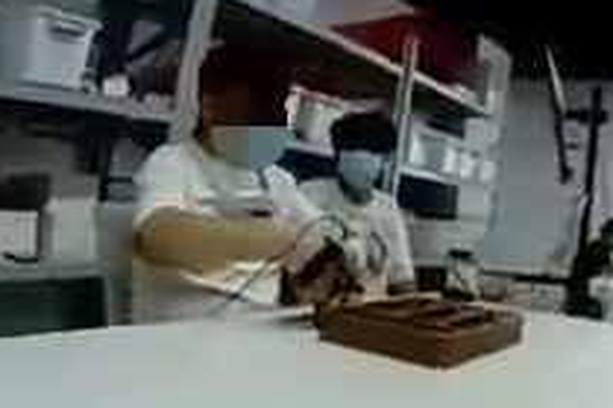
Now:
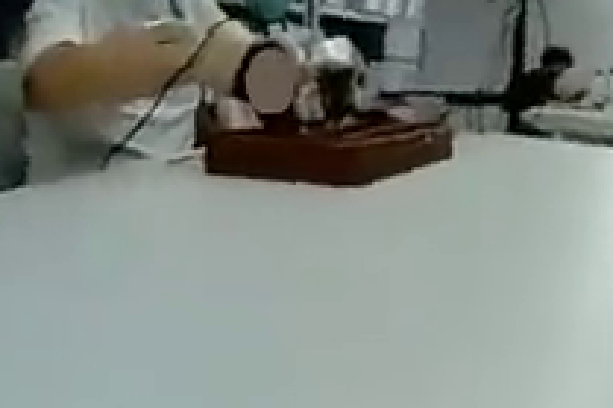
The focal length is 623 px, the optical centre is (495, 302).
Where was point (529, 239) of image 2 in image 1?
out of view
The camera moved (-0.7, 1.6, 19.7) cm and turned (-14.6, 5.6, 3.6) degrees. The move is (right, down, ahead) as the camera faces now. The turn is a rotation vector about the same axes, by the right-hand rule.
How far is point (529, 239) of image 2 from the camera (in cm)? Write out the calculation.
In image 1: out of view, so can't triangulate
Estimated depth ≈ 43.9 cm
